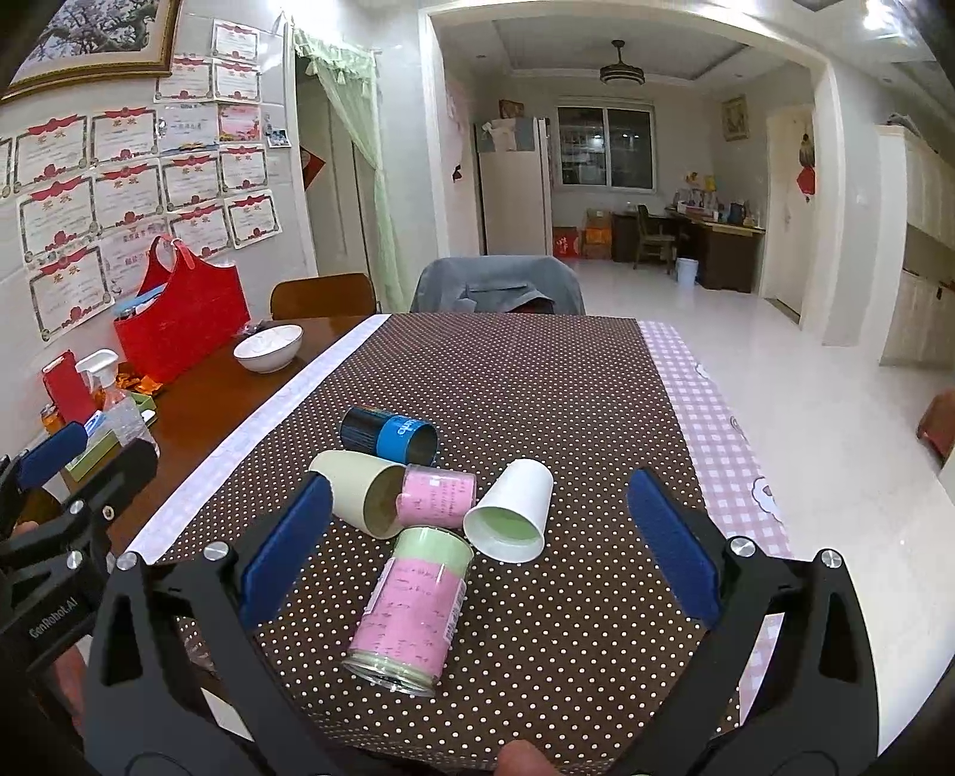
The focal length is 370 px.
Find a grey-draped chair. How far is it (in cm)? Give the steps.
Pixel: (499, 287)
Edges: (417, 283), (580, 285)
Apparent size = √((580 − 417)² + (285 − 283)²) = 163 px
True size ≈ 49.1 cm
Distance from the camera = focal length × true size / apparent size = 370 × 49.1 / 163 = 111.5 cm
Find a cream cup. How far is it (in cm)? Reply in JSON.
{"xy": [359, 493], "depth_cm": 30.6}
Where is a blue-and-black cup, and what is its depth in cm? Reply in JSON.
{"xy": [388, 434], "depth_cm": 39.3}
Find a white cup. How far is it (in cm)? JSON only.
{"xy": [512, 505], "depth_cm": 28.8}
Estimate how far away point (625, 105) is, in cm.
352.5
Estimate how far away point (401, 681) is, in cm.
19.2
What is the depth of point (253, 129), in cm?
102.9
